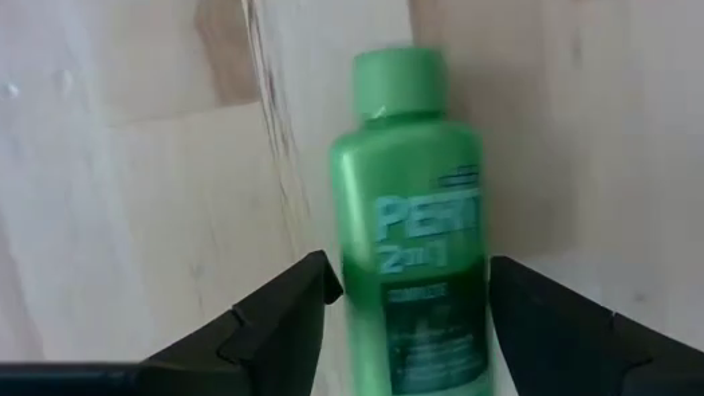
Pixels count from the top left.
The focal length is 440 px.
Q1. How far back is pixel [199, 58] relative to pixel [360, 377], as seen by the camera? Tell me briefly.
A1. Around 2.1 centimeters, I think.

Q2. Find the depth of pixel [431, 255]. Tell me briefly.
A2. Looks like 8.9 centimeters.

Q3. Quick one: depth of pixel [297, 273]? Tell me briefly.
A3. Pixel [297, 273] sits about 9.2 centimeters away.

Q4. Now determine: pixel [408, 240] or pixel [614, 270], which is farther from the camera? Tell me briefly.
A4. Pixel [614, 270] is the more distant one.

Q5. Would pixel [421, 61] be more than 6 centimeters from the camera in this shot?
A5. yes

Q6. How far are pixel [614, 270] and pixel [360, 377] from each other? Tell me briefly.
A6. Best guess: 7.8 centimeters.

